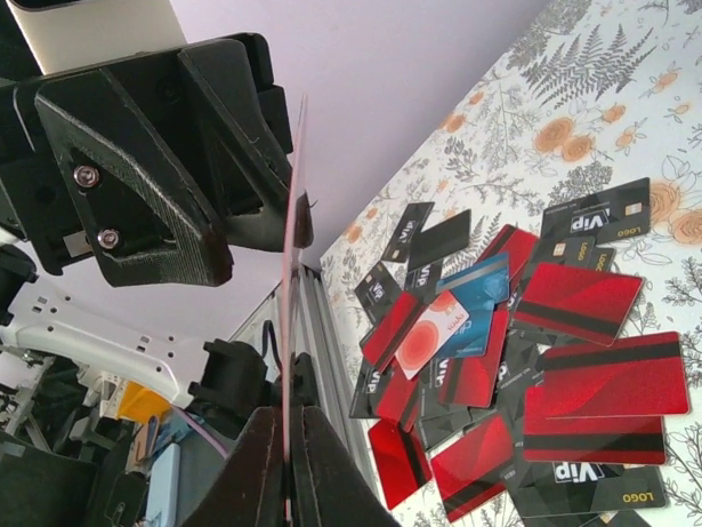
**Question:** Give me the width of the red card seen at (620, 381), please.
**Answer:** roughly 45mm

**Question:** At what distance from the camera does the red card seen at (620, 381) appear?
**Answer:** roughly 316mm

